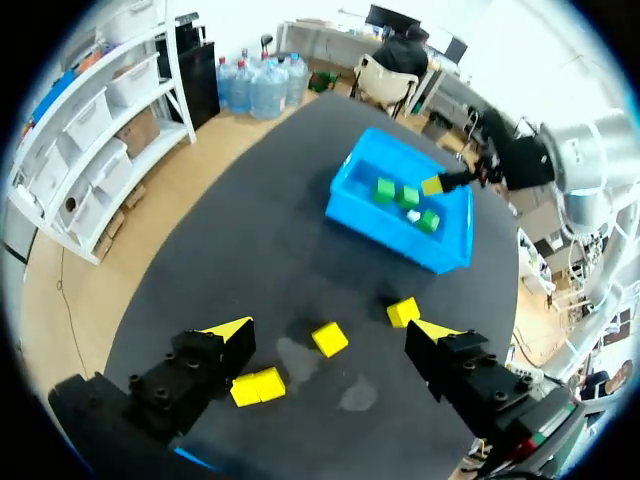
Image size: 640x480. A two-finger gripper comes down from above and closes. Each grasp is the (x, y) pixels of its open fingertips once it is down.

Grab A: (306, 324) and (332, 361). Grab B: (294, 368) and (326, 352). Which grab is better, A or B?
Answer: A

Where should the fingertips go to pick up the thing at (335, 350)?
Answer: [[309, 349], [344, 328]]

